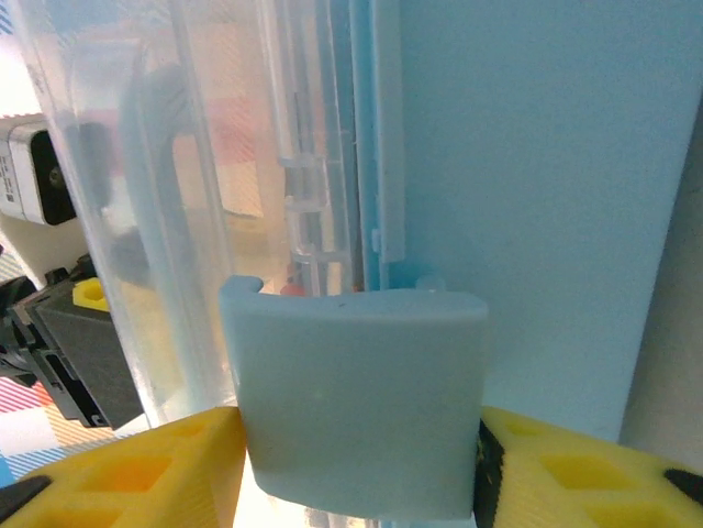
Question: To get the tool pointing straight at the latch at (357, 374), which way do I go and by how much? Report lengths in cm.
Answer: Right by 0.0 cm; up by 2.3 cm.

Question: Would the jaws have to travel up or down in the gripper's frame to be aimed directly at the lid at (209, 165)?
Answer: Up.

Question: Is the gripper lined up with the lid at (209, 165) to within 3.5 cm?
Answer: Nope.

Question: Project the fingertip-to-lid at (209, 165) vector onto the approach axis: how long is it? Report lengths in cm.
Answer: 1.9 cm.

